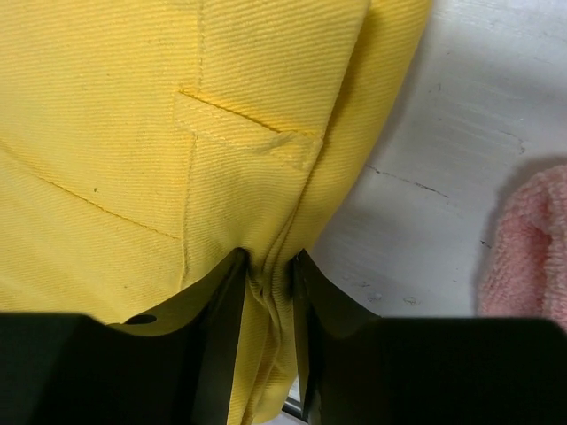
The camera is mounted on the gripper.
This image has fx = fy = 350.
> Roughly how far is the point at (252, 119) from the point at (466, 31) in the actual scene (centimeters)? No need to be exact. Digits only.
7
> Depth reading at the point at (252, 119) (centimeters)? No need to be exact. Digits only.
10
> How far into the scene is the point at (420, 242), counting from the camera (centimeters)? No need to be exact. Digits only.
13
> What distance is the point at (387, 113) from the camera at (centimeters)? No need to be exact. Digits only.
10
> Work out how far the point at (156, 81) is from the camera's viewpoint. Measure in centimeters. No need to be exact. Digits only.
11
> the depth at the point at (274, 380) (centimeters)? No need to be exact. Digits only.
15
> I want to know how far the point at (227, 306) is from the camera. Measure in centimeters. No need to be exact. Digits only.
10
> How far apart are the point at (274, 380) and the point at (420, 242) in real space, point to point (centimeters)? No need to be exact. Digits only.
9
